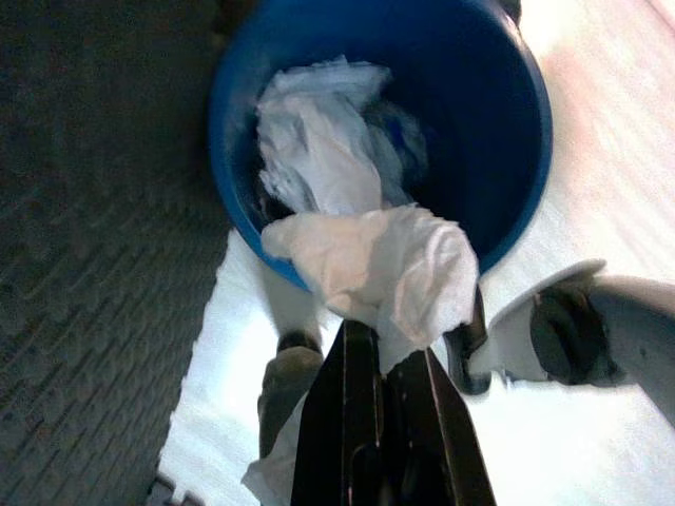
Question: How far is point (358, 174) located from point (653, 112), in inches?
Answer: 23.2

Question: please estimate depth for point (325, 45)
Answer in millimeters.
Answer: 467

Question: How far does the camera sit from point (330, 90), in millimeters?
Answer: 488

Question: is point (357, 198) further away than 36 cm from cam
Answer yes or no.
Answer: Yes

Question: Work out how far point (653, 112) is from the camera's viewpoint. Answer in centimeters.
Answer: 71.9

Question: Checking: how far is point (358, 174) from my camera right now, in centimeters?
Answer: 45.9

